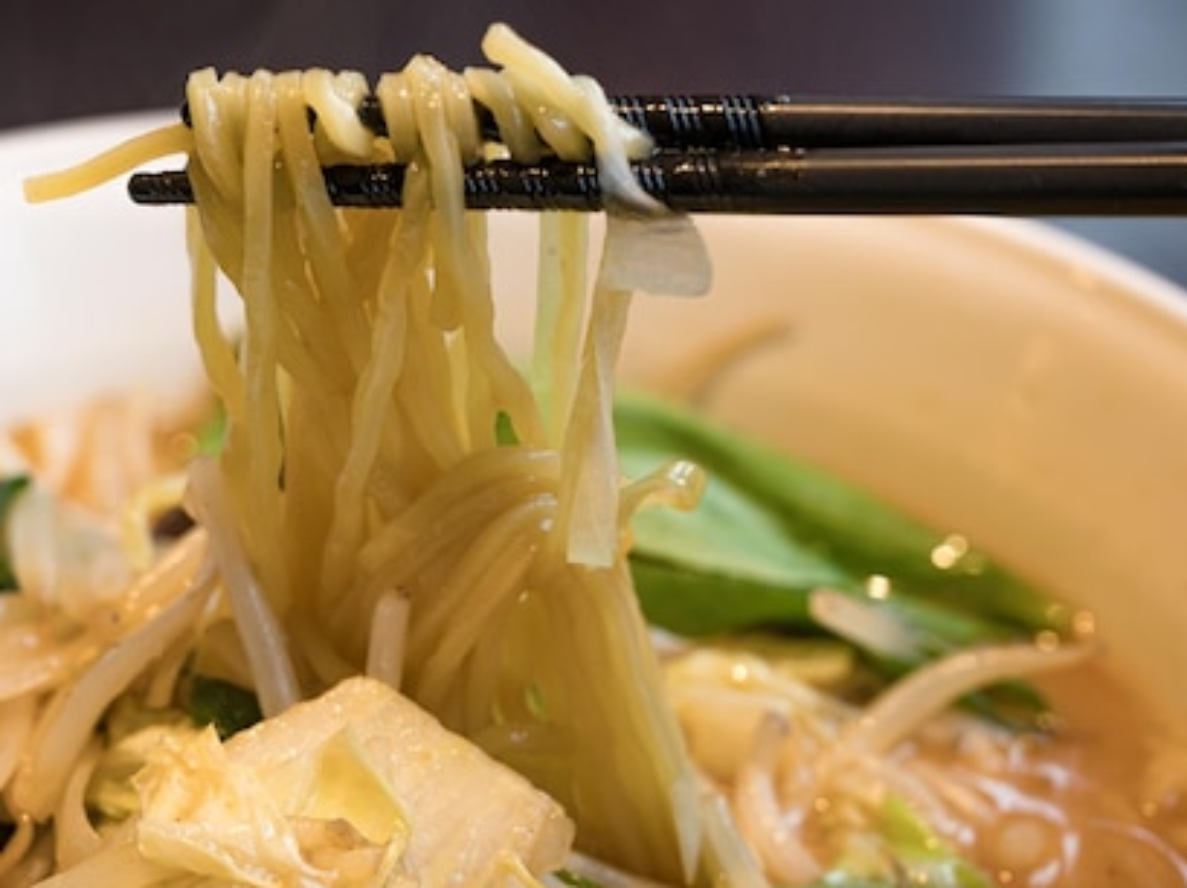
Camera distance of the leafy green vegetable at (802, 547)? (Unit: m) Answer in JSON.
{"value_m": 0.313}
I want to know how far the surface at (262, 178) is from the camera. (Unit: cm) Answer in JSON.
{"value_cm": 23.2}
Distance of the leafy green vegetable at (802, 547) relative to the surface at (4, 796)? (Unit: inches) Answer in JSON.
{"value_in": 3.9}
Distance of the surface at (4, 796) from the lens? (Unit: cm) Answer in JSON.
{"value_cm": 26.0}
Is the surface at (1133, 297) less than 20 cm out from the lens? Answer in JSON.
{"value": false}
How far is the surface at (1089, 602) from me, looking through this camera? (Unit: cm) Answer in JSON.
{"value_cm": 30.0}
